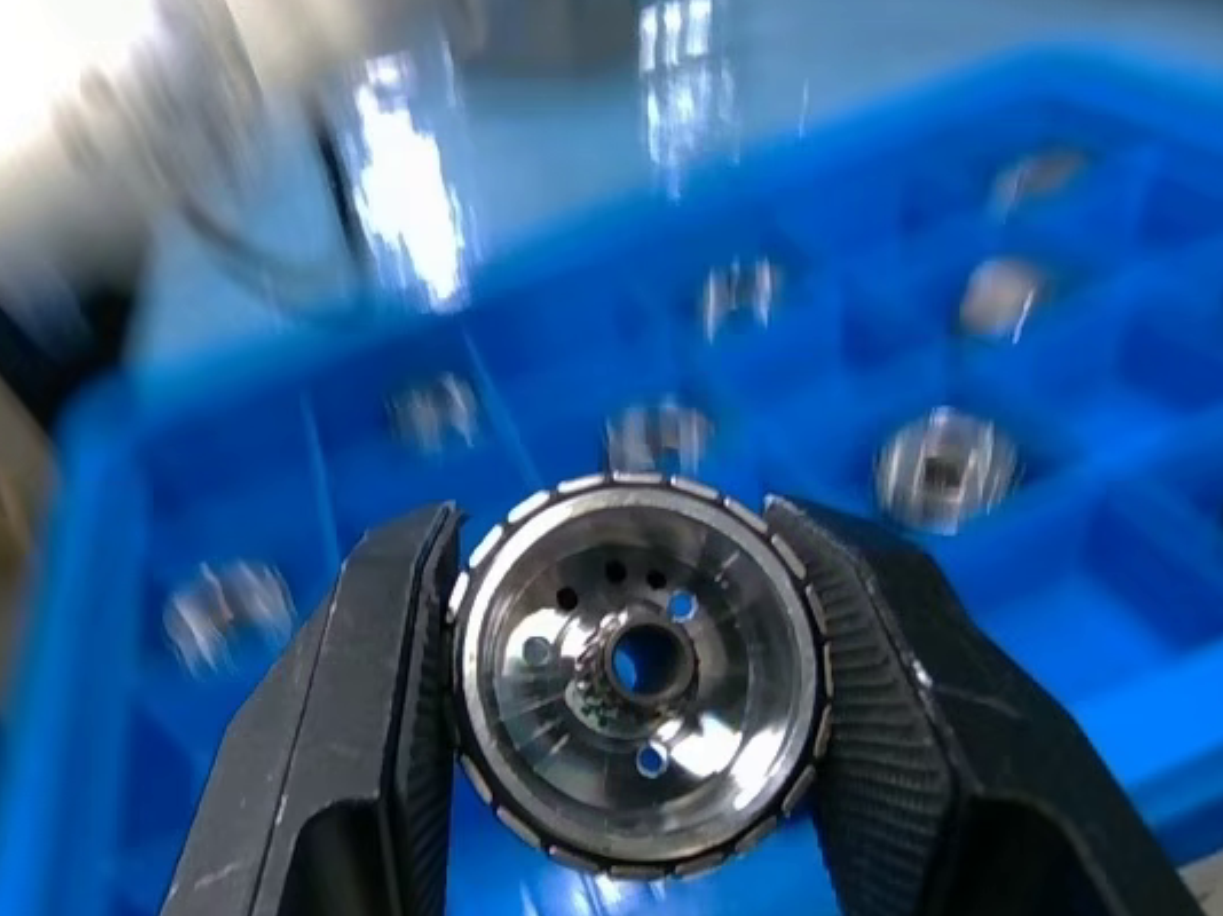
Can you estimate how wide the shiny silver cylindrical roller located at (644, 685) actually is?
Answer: 3.2 cm.
